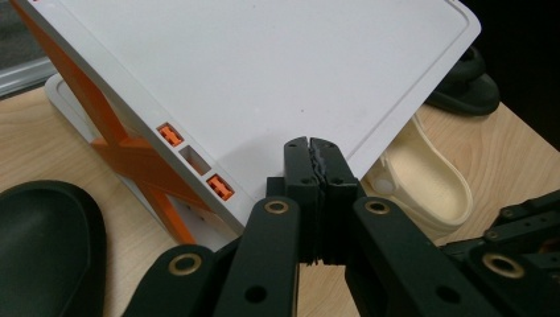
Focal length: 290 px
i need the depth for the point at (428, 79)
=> 16.3 cm
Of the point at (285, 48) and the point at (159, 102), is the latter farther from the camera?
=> nope
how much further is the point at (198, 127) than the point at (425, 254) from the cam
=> 5.4 cm
